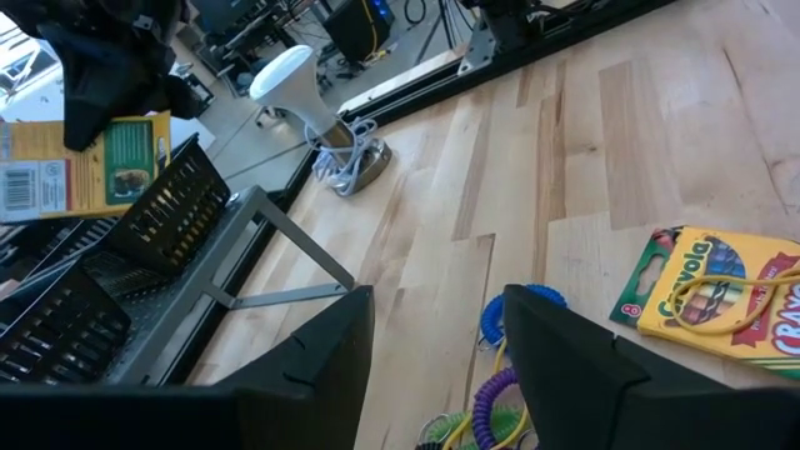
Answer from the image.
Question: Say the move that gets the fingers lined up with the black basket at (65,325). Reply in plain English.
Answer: For the TCP to aim directly at the black basket at (65,325), the required in-plane correction is 20.3 cm left and 7.4 cm down.

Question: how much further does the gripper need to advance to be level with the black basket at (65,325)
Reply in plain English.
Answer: In the gripper's forward direction, the gap from the tips to the black basket at (65,325) measures 9.8 cm.

